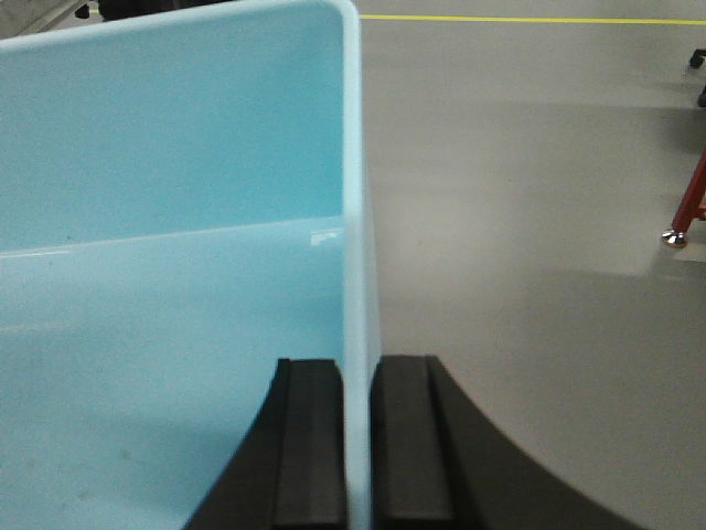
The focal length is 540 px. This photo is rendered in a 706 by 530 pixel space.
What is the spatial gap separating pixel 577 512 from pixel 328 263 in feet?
0.78

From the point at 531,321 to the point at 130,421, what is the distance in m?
1.31

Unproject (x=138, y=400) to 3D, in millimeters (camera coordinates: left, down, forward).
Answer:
(96, 69, 247)

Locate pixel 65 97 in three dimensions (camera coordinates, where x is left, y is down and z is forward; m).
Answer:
(0.124, -0.065, 0.238)

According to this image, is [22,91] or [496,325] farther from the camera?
[496,325]

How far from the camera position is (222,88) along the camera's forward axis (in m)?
0.24

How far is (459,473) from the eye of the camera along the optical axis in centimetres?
7.8

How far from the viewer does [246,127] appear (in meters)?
0.25

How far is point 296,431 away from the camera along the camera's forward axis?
0.303 ft

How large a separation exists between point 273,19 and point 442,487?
0.19m

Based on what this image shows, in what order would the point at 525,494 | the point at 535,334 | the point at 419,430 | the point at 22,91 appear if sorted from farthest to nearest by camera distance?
the point at 535,334, the point at 22,91, the point at 419,430, the point at 525,494

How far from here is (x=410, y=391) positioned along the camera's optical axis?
0.10 meters

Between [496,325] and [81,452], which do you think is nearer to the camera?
[81,452]

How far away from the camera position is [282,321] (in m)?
0.27

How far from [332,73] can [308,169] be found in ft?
0.18

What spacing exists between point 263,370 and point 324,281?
59 mm

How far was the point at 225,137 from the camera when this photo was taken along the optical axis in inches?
10.09

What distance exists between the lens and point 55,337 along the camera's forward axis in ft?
0.86

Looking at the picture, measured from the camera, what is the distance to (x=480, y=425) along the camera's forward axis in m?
0.09

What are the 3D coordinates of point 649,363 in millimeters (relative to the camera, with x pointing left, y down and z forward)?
(-711, 281, 1320)

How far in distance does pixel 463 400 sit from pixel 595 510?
0.099ft

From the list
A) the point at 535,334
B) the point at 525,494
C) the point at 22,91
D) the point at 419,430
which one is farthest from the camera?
the point at 535,334

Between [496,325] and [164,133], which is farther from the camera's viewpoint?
[496,325]
